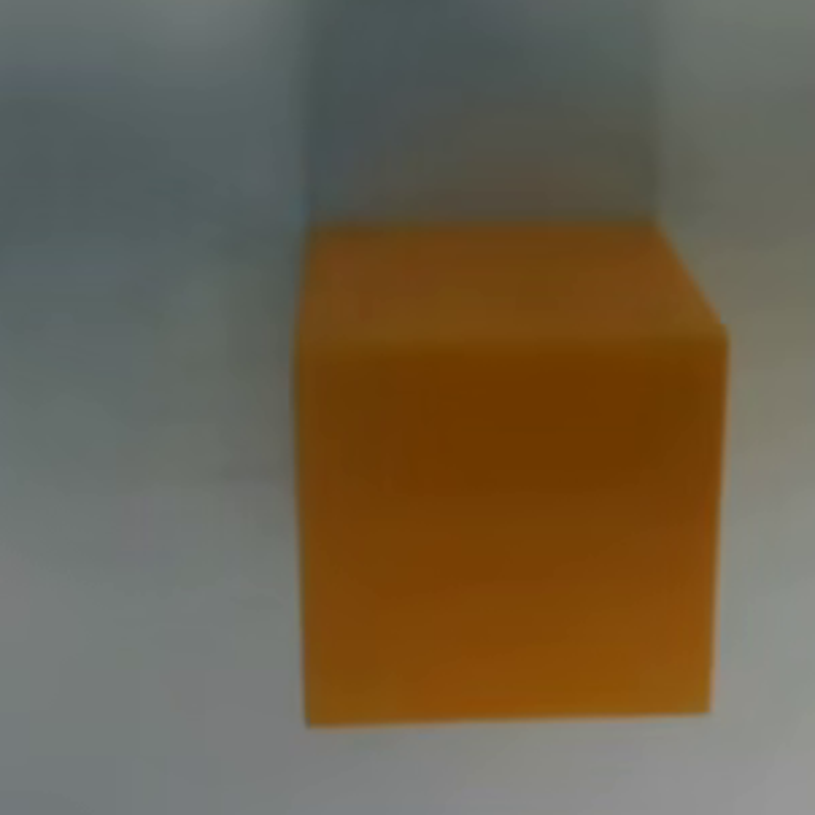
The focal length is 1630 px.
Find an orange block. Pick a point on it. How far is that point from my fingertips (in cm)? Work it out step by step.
Where the fingertips would meet: at (521, 689), depth ~ 12.4 cm
Orange block: at (511, 387), depth ~ 15.3 cm
Forward = object depth - fingertip depth = 15.3 - 12.4 = 2.9 cm
Right of the fingertips ~ 0.0 cm
Down from the fingertips ~ -2.1 cm
Straight-line distance = sqrt(forward**2 + right**2 + down**2) = sqrt(2.9**2 + 0.0**2 + (-2.1)**2) = 3.6 cm
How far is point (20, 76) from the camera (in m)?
0.179
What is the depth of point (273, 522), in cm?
19.6
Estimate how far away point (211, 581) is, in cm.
19.7
